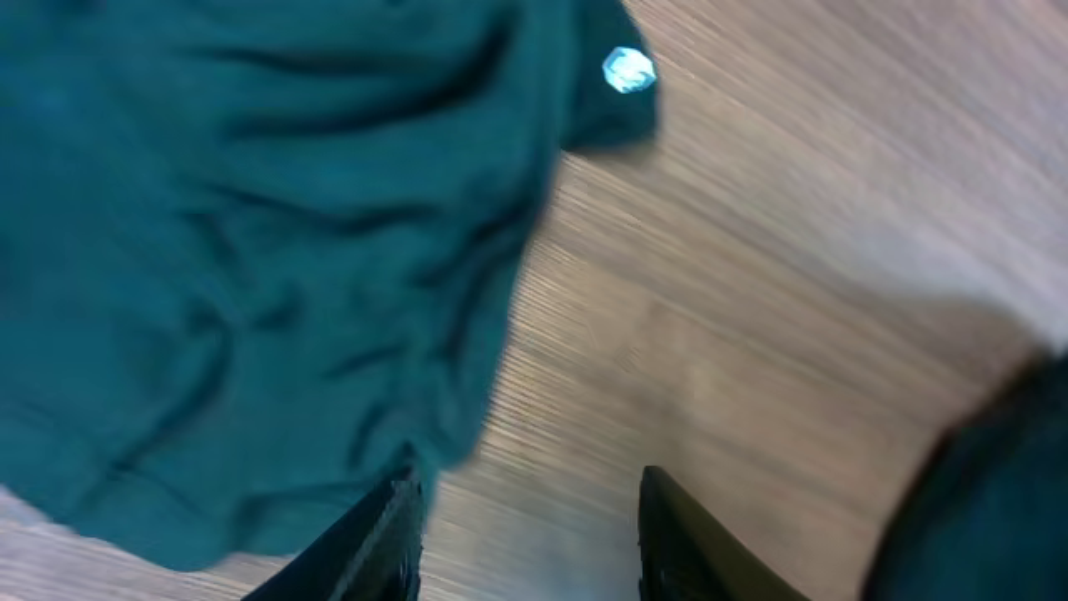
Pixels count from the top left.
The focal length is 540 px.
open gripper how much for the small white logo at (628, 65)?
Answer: 0.023 m
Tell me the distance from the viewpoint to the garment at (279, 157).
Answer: 0.159 m
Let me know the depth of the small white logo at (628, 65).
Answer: 0.239 m
